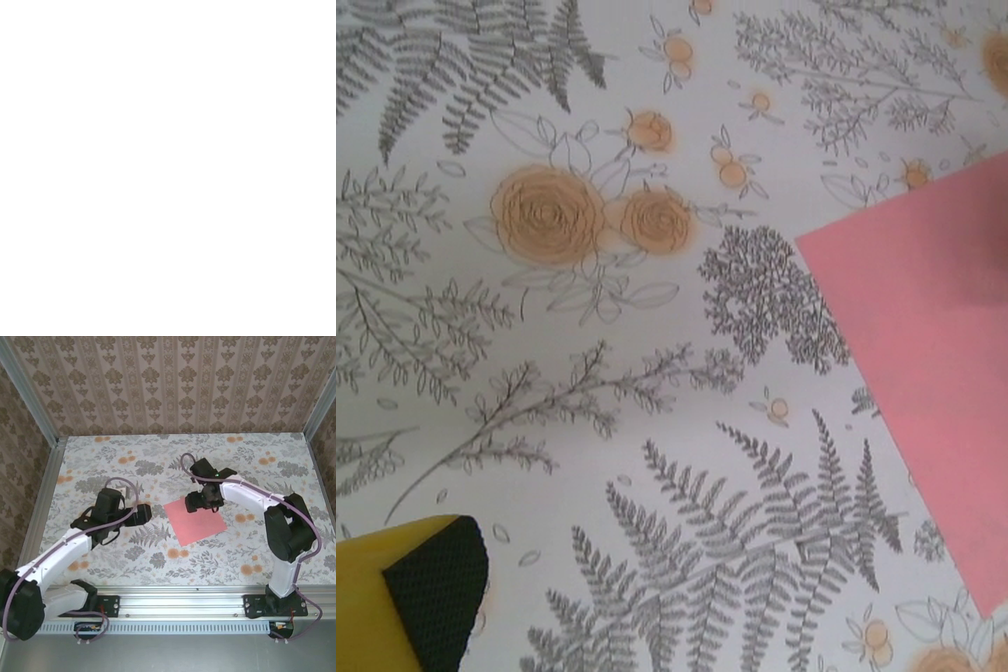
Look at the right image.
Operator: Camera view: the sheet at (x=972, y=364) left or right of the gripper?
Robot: right
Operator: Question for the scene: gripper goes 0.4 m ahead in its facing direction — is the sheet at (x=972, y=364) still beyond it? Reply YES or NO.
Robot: NO
